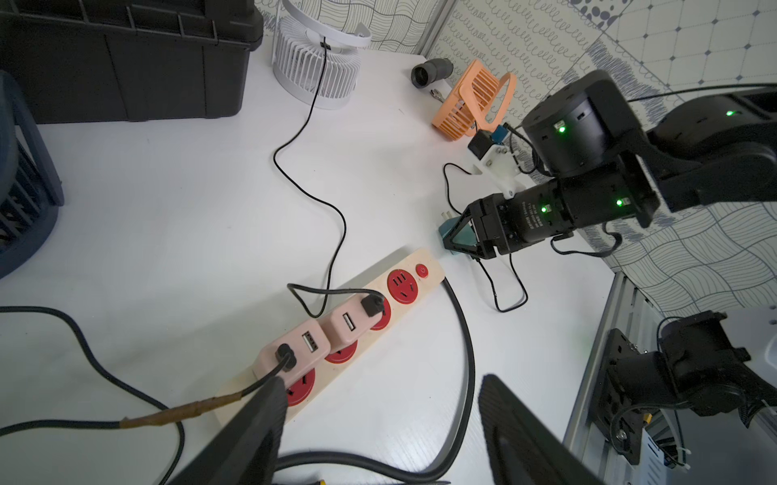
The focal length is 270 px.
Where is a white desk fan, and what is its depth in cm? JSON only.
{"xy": [300, 32], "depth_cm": 36.2}
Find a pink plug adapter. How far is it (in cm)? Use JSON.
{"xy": [354, 317], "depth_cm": 19.2}
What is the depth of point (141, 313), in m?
0.20
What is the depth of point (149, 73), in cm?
23.2
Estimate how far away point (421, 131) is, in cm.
51.9
